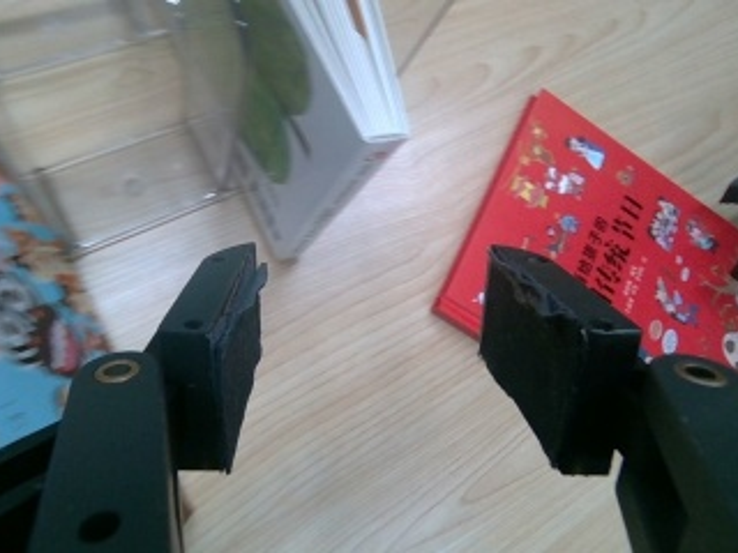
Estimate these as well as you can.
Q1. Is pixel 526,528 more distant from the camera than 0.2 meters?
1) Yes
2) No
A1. 1

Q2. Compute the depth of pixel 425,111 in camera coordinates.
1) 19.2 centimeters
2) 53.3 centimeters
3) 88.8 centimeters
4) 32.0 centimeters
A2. 4

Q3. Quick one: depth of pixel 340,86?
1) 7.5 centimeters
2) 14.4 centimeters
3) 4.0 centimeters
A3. 2

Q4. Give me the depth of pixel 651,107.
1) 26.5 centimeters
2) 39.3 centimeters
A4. 2

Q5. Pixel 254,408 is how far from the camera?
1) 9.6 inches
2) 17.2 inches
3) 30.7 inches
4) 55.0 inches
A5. 1

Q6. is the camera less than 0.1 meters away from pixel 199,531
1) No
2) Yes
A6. 1

